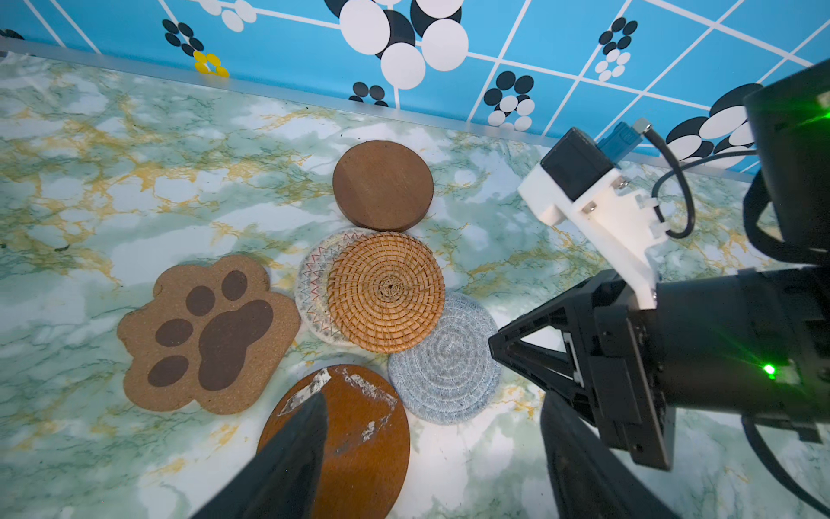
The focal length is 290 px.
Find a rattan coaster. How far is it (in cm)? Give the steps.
Position in the image: (384, 278)
Edges: (386, 232), (386, 352)
Size in pixels = 352 − 232 = 120 px
True size ≈ 10.6 cm
Distance from the camera = focal length × true size ÷ size in pixels = 290 × 10.6 ÷ 120 = 25.6 cm
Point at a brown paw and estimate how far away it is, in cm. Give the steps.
Position in the image: (209, 339)
Edges: (201, 267), (219, 413)
Size in pixels = √((219 − 201)² + (413 − 267)²) = 147 px
True size ≈ 11.2 cm
Distance from the camera = focal length × true size ÷ size in pixels = 290 × 11.2 ÷ 147 = 22.1 cm
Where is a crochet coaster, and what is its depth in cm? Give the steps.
Position in the image: (445, 375)
Edges: (410, 411), (493, 320)
Size in pixels = √((493 − 410)² + (411 − 320)²) = 123 px
True size ≈ 10.6 cm
Distance from the camera = focal length × true size ÷ size in pixels = 290 × 10.6 ÷ 123 = 25.0 cm
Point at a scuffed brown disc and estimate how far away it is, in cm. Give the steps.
Position in the image: (381, 181)
Edges: (333, 175), (432, 195)
Size in pixels = √((432 − 333)² + (195 − 175)²) = 101 px
True size ≈ 10.8 cm
Distance from the camera = focal length × true size ÷ size in pixels = 290 × 10.8 ÷ 101 = 31.0 cm
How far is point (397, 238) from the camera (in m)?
0.290
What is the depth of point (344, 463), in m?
0.213
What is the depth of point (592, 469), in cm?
6.6
